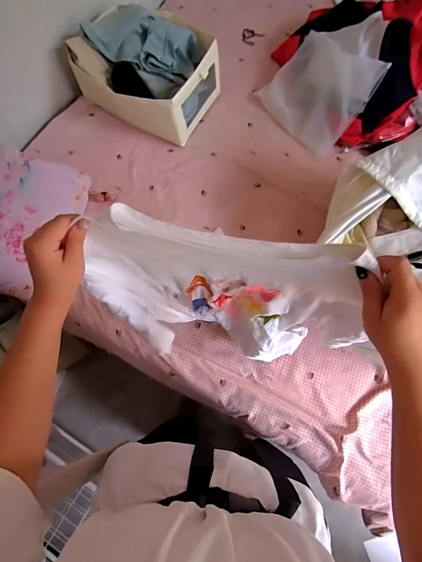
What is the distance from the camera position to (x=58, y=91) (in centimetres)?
108.0

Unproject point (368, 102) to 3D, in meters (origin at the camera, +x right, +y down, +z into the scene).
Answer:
(0.461, -0.522, 0.924)

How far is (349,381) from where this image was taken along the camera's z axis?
746 mm

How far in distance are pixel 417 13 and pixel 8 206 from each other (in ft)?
3.966

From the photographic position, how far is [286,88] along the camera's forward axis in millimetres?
1039

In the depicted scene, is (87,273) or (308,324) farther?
(308,324)

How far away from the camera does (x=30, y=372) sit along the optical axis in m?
0.320

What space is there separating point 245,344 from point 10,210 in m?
0.722

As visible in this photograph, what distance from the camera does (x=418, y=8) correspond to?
2.805 ft

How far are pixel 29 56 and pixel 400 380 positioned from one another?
1288mm

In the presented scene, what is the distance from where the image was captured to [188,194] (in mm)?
943

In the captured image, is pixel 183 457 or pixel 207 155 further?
pixel 207 155

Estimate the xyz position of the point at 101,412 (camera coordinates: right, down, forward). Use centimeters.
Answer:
(-46.2, 55.8, 122.5)

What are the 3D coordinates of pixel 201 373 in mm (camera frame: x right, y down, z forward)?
(-24, 239, 758)

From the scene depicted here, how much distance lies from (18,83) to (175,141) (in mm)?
515

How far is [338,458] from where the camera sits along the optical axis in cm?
68.4

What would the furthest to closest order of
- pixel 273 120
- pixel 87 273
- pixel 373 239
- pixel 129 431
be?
pixel 129 431 → pixel 273 120 → pixel 373 239 → pixel 87 273

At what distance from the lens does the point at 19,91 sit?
96.1cm

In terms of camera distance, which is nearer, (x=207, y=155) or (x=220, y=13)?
(x=207, y=155)

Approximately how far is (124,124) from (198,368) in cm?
84.0

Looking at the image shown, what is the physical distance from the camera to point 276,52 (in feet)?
3.779

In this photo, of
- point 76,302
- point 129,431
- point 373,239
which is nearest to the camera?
point 373,239

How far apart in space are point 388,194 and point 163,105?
0.664 m
